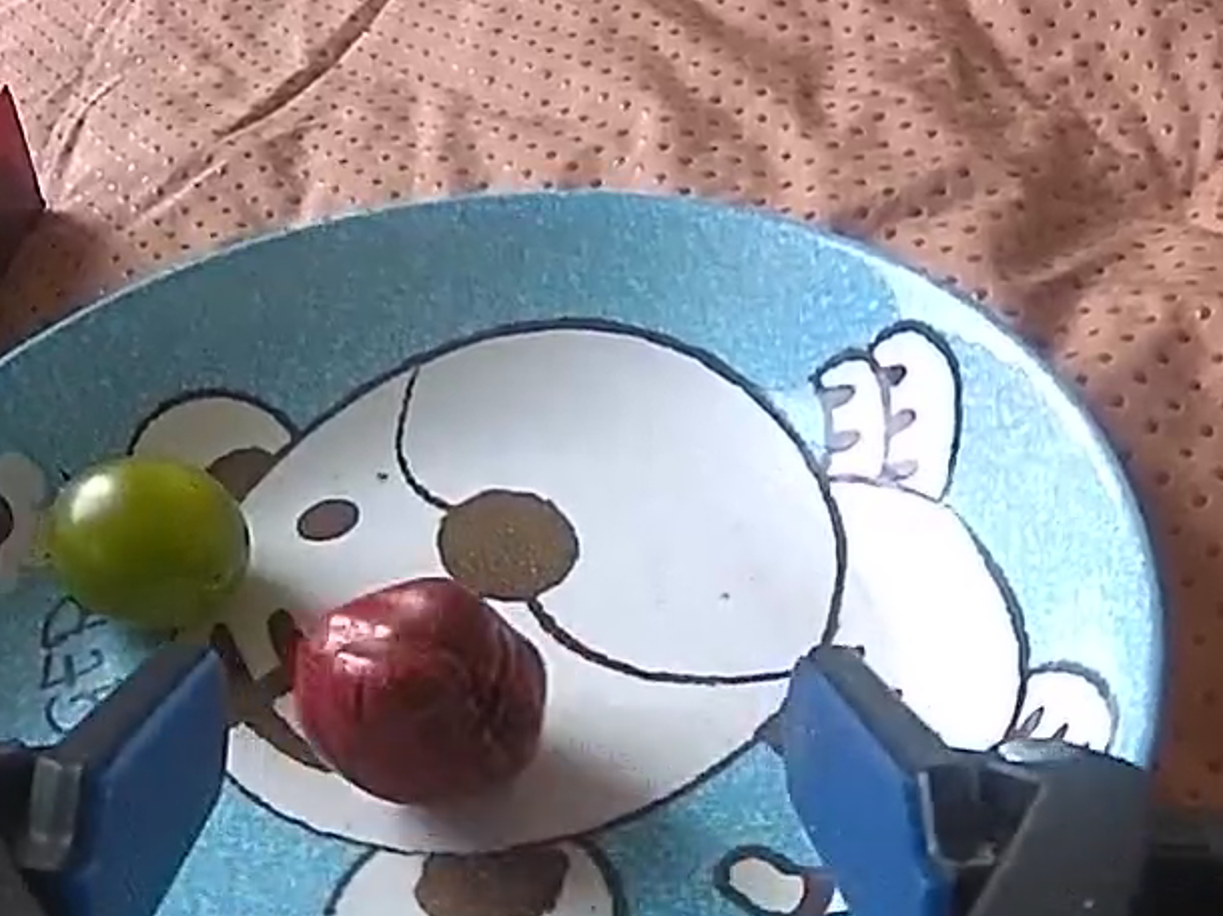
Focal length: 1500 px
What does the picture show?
A gripper with two blue-padded jaws is over a blue plate with a cartoon animal design, which holds a round green item and a wrinkled dark red one, on a dotted peach-coloured cloth.
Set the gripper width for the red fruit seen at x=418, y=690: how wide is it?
1.3 inches.
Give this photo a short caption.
Gripper reaching over a cartoon plate
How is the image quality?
Slightly soft and grainy, with bright highlights
